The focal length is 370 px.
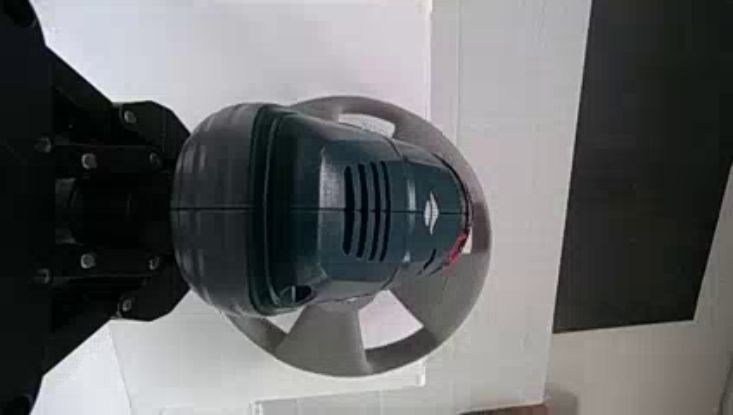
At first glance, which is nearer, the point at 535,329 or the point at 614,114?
the point at 614,114

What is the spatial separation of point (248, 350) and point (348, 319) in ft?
0.628

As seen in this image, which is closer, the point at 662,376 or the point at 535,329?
the point at 535,329

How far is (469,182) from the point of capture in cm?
34.2

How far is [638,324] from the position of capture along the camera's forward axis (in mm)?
1380

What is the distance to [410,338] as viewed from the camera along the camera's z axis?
41.0 cm

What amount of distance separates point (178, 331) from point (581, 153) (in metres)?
1.171

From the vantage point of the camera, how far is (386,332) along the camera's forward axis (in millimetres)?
498

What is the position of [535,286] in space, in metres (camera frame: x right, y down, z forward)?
(0.541, 0.243, 1.186)

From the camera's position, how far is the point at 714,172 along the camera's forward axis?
122.1 centimetres

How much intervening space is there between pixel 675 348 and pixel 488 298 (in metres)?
0.912

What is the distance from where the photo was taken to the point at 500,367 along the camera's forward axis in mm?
1258

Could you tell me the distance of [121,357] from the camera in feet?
1.543

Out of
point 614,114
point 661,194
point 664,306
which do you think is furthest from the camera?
point 664,306

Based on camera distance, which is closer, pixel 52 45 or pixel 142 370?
pixel 52 45

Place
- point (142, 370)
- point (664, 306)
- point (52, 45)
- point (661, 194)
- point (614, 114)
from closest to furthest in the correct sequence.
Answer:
point (52, 45) < point (142, 370) < point (614, 114) < point (661, 194) < point (664, 306)

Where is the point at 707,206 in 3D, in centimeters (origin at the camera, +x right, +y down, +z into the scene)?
(116.1, -1.2, 125.5)

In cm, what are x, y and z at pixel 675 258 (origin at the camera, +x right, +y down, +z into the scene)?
(109.0, 17.0, 130.2)

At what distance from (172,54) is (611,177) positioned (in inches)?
49.92

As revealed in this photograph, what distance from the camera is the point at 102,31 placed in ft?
1.244

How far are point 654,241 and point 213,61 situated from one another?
1.472m

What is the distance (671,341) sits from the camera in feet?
4.730

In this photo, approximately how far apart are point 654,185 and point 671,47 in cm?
42.1
